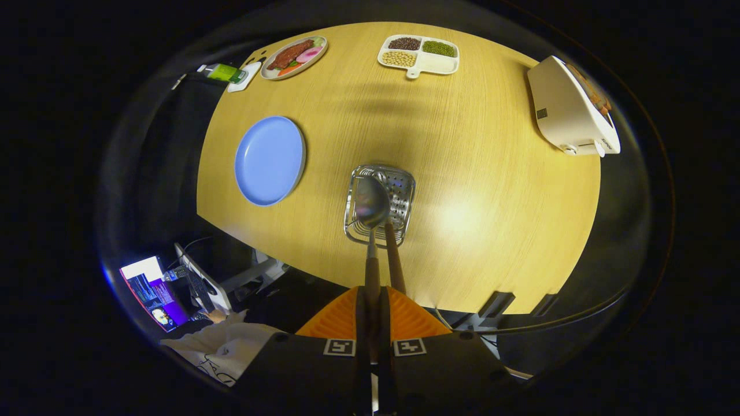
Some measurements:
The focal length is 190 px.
> depth check: the wooden table at (x=491, y=190) vs the blue plate at (x=269, y=160), which is farther
A) the blue plate B) the wooden table
A)
> What's the depth to the point at (x=325, y=115)?
A) 498 mm B) 307 mm
B)
> Say how much deeper the point at (x=286, y=181) sits than the point at (x=372, y=134).
A) 78 mm B) 47 mm
B)
> Say how much deeper the point at (x=325, y=185) sits than the point at (x=495, y=166).
A) 165 mm B) 76 mm
B)
